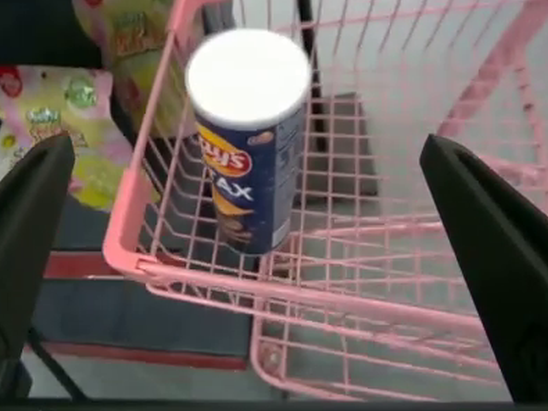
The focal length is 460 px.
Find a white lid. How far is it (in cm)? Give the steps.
Position in the image: (247, 74)
Opposite edges: (186, 79), (310, 79)
Size in the image = 310 − 186 = 124 px
Physical size ≈ 6.7 cm
Depth = focal length × physical size / size in the image = 460 × 6.7 / 124 = 24.9 cm
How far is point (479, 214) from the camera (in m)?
0.094
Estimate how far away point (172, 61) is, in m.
0.413
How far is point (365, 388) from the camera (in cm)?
83.7
